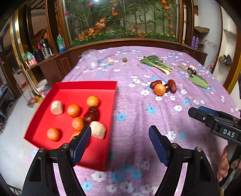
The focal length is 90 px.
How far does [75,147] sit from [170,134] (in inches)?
7.33

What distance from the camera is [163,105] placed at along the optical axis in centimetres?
23.7

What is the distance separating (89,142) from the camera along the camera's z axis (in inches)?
6.91

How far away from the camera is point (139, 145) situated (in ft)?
0.56

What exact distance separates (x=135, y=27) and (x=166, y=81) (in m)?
1.24

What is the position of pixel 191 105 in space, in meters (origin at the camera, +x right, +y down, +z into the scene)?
(0.214, 0.013, 0.218)

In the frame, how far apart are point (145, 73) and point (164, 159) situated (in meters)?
0.34

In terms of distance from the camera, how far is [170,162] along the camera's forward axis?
5.2 cm

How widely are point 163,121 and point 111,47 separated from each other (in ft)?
4.21

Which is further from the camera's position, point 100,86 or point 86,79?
point 86,79

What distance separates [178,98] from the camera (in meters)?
0.25

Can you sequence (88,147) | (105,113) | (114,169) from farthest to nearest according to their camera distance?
(105,113) → (88,147) → (114,169)

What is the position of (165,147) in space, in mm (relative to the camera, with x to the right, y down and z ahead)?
(41, 42, 69)

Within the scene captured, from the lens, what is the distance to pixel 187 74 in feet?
1.15

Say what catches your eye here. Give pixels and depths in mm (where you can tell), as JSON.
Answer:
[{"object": "dark red fruit", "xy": [91, 115], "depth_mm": 194}, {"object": "red tray", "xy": [84, 85], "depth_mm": 287}, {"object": "table", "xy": [135, 120], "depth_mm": 212}, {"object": "clear plastic cup", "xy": [91, 59]}]

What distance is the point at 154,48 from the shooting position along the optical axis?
23.50 inches

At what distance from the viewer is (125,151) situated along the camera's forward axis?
16.5 centimetres

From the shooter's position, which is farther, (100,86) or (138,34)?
(138,34)
